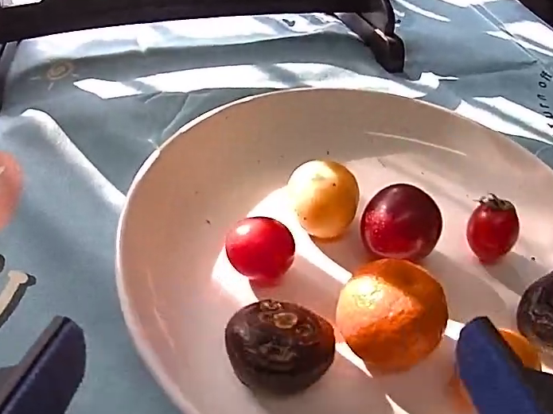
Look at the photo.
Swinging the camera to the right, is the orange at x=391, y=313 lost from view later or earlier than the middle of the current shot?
later
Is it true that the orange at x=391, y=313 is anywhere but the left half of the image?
yes
